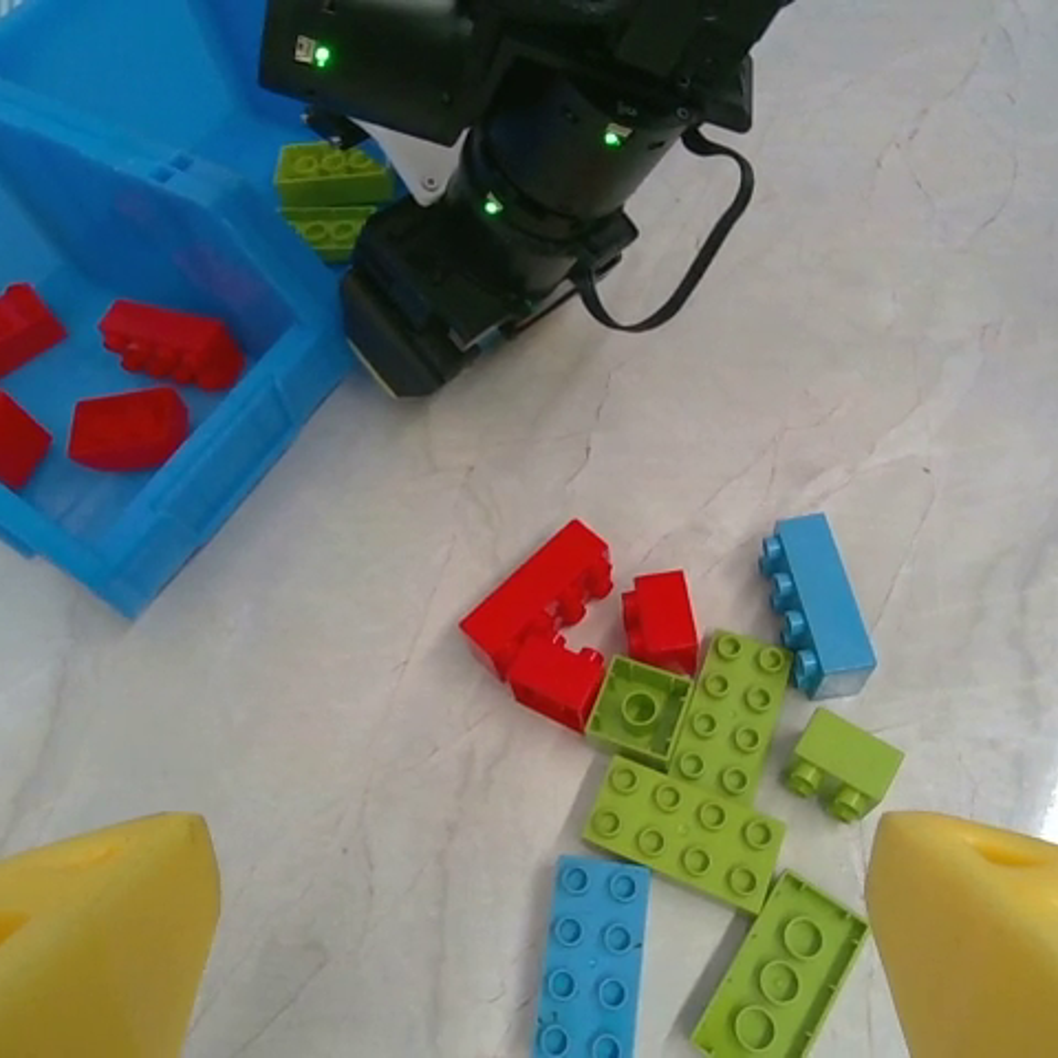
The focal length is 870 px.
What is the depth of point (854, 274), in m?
0.430
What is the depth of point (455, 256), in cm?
33.2
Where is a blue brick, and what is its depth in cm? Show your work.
Pixel: (594, 957)
Edge pixels: (545, 955), (640, 964)
Apparent span = sqrt((640 - 545)^2 + (964 - 955)^2) = 95 px
Real span: about 3.1 cm
Distance from the camera = focal length * real span / apparent span = 870 * 3.1 / 95 = 28.4 cm
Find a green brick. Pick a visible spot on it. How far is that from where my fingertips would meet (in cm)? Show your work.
Where the fingertips would meet: pixel (541, 859), depth: about 9.3 cm
Green brick: pixel (706, 843), depth: about 29.2 cm
Ahead = object depth - fingertip depth = 29.2 - 9.3 = 19.9 cm
Right of the fingertips: about 5.7 cm
Down from the fingertips: about 7.0 cm
Straight-line distance = sqrt(ahead^2 + right^2 + down^2) = sqrt(19.9^2 + 5.7^2 + 7.0^2) = 21.9 cm
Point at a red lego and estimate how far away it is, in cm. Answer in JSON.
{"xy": [9, 329], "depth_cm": 44.5}
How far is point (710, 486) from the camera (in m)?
0.381
